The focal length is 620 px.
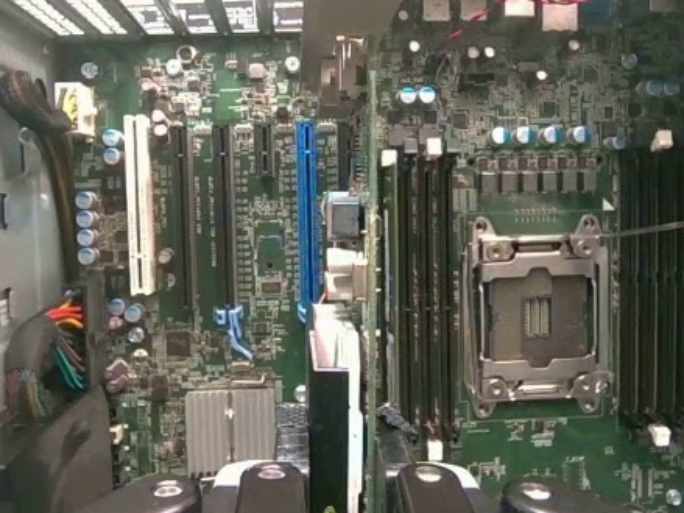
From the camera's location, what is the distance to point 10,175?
245 mm

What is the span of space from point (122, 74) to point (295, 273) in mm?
131

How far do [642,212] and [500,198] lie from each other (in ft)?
0.242

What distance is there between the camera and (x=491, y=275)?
12.28 inches

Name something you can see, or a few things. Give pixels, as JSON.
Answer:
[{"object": "gpu", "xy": [335, 415]}]

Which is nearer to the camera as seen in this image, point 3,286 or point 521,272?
point 3,286

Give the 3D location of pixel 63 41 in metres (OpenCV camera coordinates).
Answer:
(-0.135, -0.104, 0.285)

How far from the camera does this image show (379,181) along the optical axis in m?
0.300

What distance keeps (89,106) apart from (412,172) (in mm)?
159

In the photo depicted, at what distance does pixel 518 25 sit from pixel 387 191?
10.0 cm

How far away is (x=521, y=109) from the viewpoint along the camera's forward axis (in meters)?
0.311

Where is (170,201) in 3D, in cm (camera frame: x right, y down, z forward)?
(-8.5, -2.7, 29.9)

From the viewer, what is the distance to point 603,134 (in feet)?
1.035

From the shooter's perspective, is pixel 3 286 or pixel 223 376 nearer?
pixel 3 286

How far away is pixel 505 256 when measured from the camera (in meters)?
0.313

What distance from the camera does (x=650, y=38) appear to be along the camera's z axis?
0.313m

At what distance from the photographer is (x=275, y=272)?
308 mm
